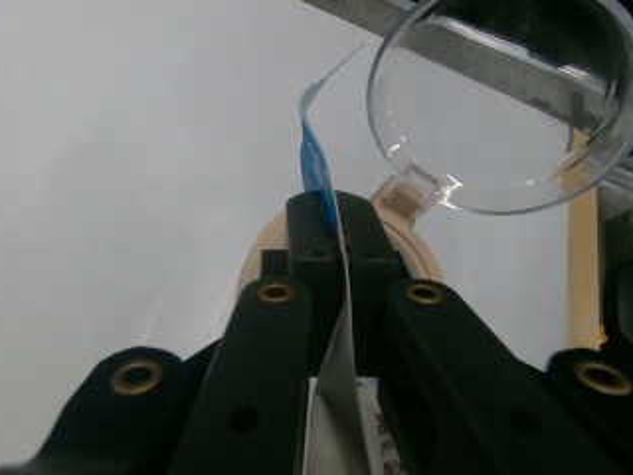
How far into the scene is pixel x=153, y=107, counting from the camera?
26.8 cm
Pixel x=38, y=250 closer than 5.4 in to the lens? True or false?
false
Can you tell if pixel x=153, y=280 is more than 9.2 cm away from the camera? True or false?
true
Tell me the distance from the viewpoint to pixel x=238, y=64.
30.1 cm
